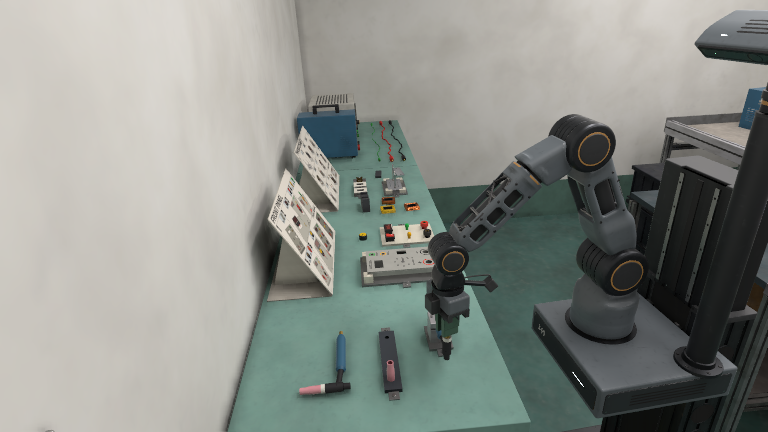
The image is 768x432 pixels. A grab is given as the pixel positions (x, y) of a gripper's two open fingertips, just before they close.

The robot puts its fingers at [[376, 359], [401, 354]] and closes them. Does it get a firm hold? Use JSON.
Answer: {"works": true}

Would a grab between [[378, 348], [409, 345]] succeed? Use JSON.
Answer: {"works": false, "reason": "off_balance"}

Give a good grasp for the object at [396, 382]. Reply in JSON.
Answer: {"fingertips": [[377, 361], [401, 359]]}

